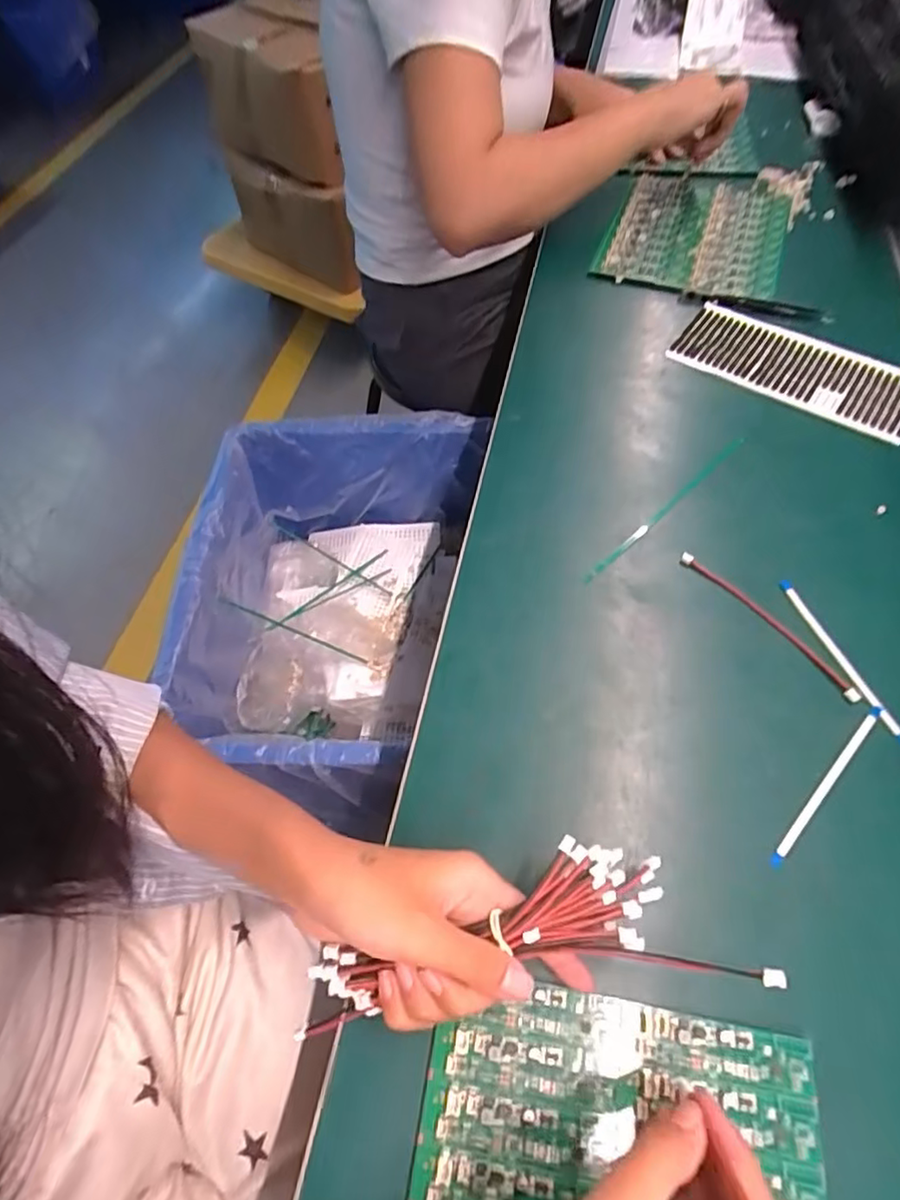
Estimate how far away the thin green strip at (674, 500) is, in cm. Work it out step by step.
Edge pixels: (587, 580), (743, 438)
Actual size: about 15.4 cm
Size in pixels = sqrt((743 - 587)^2 + (580 - 438)^2) = 211 px
Focal length: about 580 px
Distance from the camera = focal length * actual size / size in pixels = 580 * 15.4 / 211 = 42.3 cm
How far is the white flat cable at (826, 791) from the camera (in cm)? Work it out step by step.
Edge pixels: (877, 710), (774, 862)
Actual size: about 10.1 cm
Size in pixels = sqrt((877 - 774)^2 + (862 - 710)^2) = 184 px
Distance from the camera = focal length * actual size / size in pixels = 580 * 10.1 / 184 = 31.8 cm
